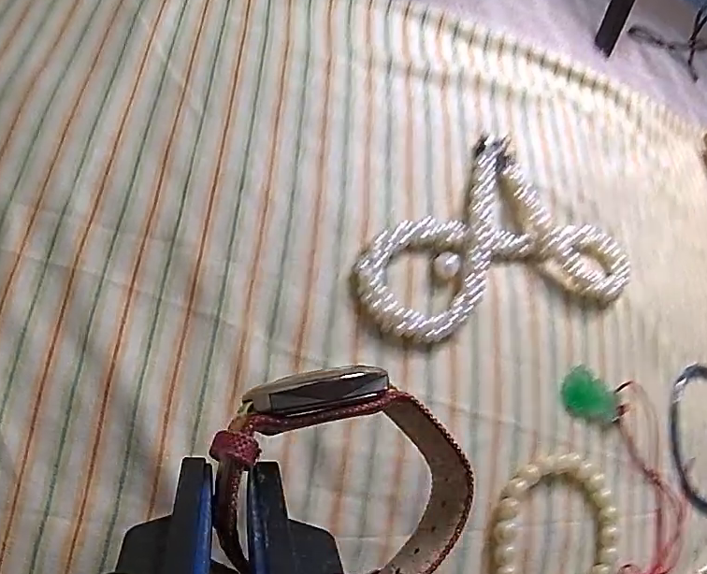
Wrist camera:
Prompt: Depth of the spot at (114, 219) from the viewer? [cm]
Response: Depth: 16.9 cm.

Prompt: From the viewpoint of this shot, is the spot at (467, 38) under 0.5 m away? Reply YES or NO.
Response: YES

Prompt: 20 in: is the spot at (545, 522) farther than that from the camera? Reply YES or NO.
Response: NO

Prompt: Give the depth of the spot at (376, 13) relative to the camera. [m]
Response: 0.262 m.

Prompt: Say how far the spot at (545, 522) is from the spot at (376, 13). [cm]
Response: 23.4 cm

